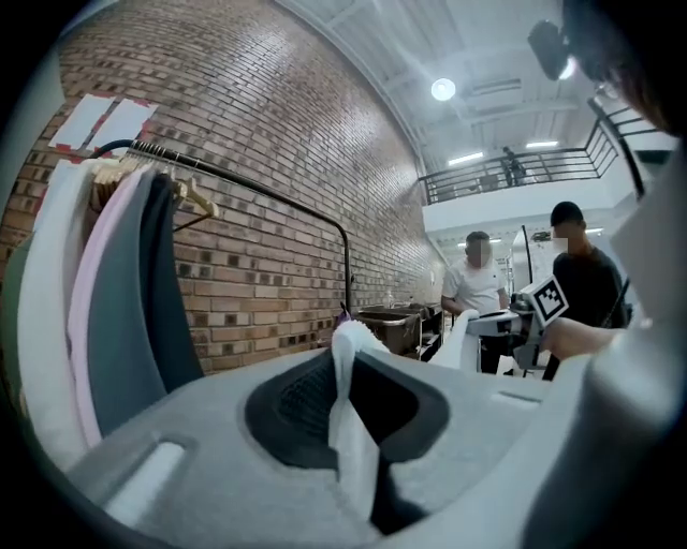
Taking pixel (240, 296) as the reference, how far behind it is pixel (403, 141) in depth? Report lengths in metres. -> 2.45
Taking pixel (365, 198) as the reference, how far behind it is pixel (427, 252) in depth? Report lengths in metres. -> 1.85
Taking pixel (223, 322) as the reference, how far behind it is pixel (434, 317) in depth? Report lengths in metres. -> 0.86
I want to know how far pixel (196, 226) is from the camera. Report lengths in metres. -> 0.49
